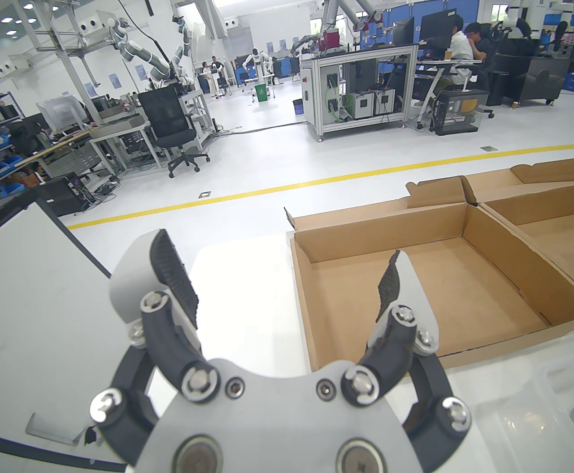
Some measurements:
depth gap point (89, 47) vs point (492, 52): 0.60 m
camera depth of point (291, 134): 3.33 m
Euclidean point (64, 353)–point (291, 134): 3.54 m
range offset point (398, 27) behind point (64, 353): 2.17 m
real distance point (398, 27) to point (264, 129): 2.36 m
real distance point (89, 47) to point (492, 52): 6.03 m
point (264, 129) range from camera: 3.85 m
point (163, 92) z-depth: 2.65 m
